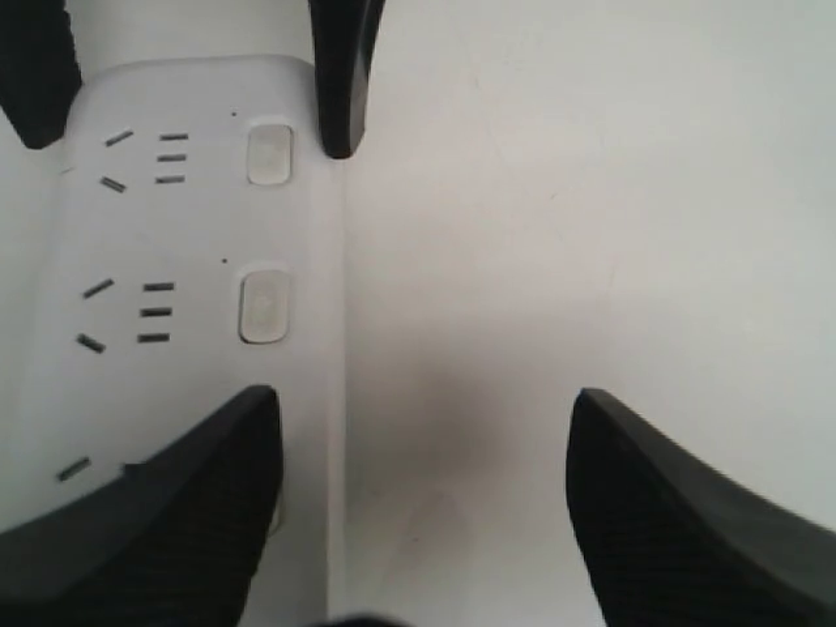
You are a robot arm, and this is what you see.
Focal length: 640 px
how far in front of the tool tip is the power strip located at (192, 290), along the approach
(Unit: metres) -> Roughly 0.046 m.
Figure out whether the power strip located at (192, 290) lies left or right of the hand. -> Left.
